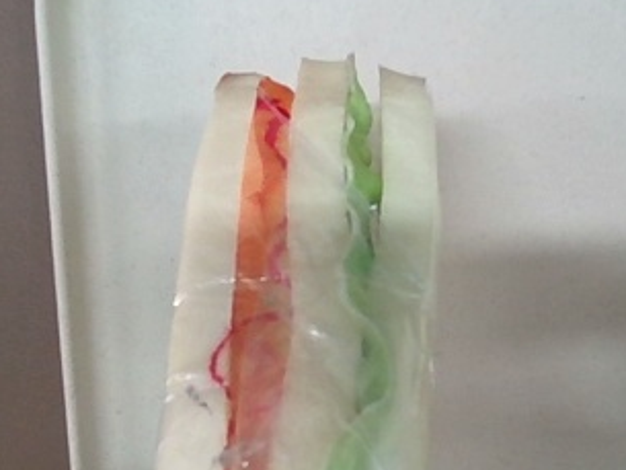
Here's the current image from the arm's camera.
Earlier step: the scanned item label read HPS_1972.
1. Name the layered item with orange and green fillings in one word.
Sandwich
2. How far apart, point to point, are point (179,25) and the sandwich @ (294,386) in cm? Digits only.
14.7
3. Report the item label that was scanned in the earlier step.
HPS_1972
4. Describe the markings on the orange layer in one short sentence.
It has thin, wavy pinkish-red lines on it.
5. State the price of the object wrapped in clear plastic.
Can't tell from the photo.
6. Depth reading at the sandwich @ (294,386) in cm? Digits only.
12.4
